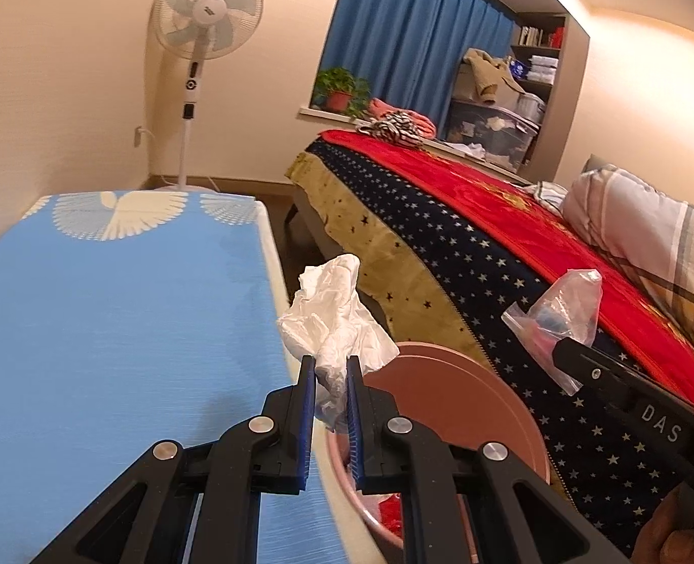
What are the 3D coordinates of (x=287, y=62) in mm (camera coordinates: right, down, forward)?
(-278, -1086, 1246)

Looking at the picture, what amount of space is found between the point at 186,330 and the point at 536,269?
38.8 cm

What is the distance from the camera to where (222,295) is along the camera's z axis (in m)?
0.32

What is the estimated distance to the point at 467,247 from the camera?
41.4 centimetres

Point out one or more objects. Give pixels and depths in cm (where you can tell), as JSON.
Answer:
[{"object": "potted plant", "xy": [339, 91], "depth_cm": 160.2}, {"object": "pink bin", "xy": [473, 392], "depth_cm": 35.3}, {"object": "crumpled white tissue", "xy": [332, 306], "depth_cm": 14.5}, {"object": "blue ironing board", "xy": [93, 322], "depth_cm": 23.2}, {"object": "standing fan", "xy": [200, 23]}]

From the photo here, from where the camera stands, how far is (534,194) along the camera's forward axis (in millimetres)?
1187

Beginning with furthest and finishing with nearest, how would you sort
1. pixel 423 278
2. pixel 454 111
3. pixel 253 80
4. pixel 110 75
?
1. pixel 454 111
2. pixel 253 80
3. pixel 110 75
4. pixel 423 278

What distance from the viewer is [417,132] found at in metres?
0.99

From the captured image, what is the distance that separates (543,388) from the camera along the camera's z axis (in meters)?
0.29

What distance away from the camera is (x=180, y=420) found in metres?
0.19

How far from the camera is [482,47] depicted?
6.534 feet

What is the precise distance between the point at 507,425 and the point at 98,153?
1.13 meters

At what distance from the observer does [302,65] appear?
128.3 centimetres

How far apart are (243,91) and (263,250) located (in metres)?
1.28

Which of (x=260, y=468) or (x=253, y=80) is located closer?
(x=260, y=468)

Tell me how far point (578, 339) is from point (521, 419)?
21.3cm

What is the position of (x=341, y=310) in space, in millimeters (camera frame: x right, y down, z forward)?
(-3, 13, 143)

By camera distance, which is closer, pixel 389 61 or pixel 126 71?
pixel 126 71
